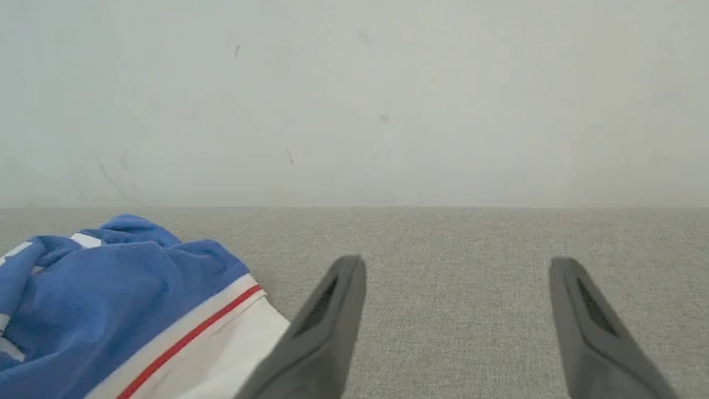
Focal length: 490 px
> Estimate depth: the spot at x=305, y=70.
0.554 m
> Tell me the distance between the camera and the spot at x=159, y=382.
0.281 m
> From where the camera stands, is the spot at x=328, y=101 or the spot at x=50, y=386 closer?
the spot at x=50, y=386
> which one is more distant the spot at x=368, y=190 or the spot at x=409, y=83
the spot at x=368, y=190
